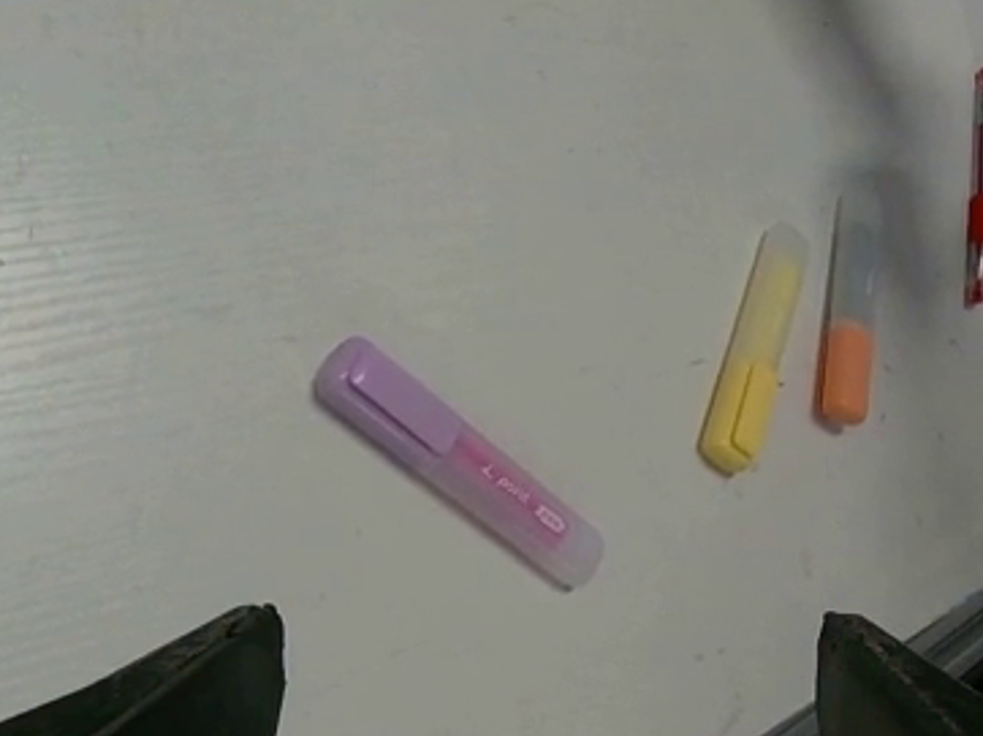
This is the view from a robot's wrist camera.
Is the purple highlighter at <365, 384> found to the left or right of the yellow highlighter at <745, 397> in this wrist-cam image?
left
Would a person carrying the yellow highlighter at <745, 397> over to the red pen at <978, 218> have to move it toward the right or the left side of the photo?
right
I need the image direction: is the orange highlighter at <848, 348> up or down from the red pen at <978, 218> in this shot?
down
